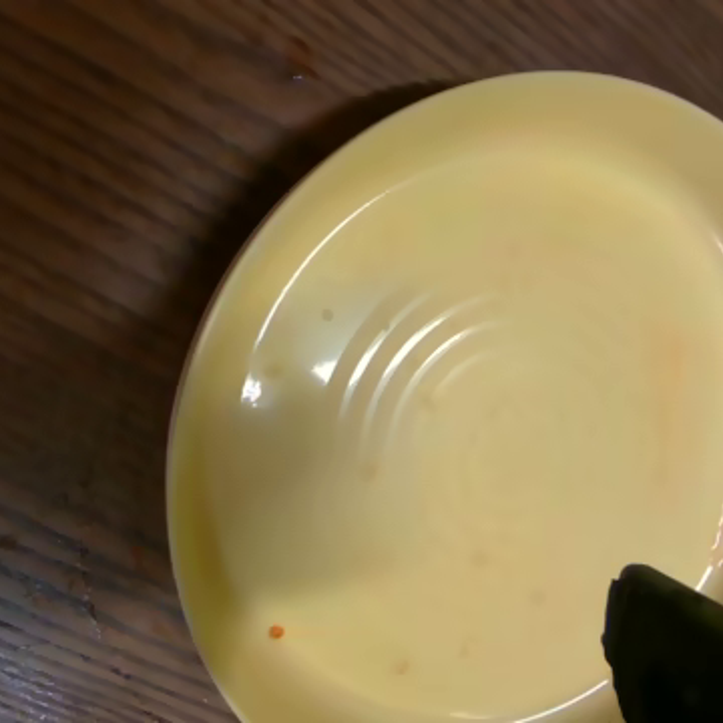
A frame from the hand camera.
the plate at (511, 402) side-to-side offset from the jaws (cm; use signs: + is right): 5.9
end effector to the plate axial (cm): 8.1
